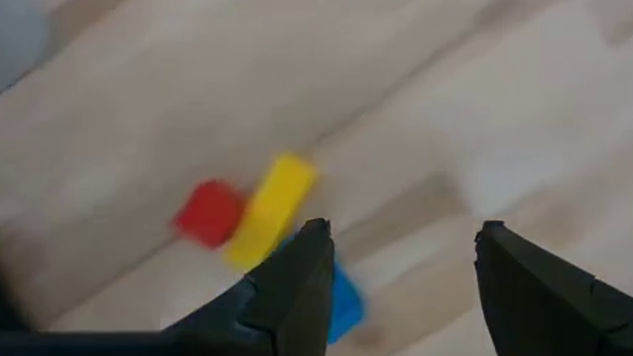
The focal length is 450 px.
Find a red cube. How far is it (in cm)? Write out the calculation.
Position in the image: (209, 214)
Edges: (195, 240), (228, 185)
Span in the image = √((228 − 195)² + (240 − 185)²) = 64 px
Real span ≈ 3.6 cm
Depth = focal length × real span ÷ span in the image = 450 × 3.6 ÷ 64 = 25.3 cm
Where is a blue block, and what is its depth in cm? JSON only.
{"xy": [343, 303], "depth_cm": 26.8}
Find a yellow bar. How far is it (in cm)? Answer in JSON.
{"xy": [269, 208], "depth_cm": 27.2}
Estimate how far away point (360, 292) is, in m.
0.290
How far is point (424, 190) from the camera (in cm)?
28.6
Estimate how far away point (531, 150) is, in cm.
28.4
